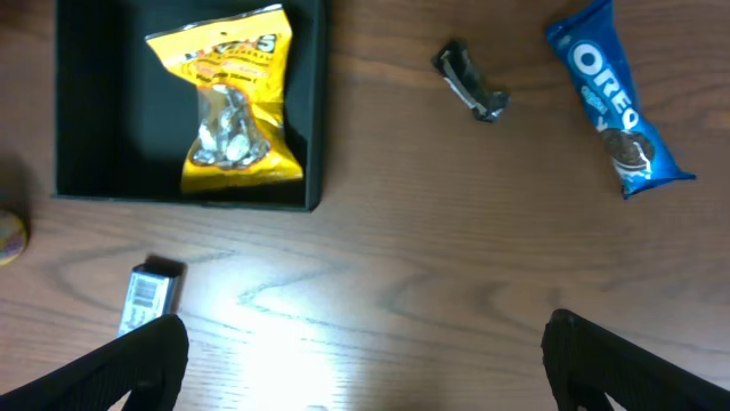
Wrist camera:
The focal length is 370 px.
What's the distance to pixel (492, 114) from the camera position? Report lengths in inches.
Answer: 13.7
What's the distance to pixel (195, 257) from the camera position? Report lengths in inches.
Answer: 14.3
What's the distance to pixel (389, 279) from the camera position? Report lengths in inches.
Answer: 14.6
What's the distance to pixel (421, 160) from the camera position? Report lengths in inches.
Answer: 14.4
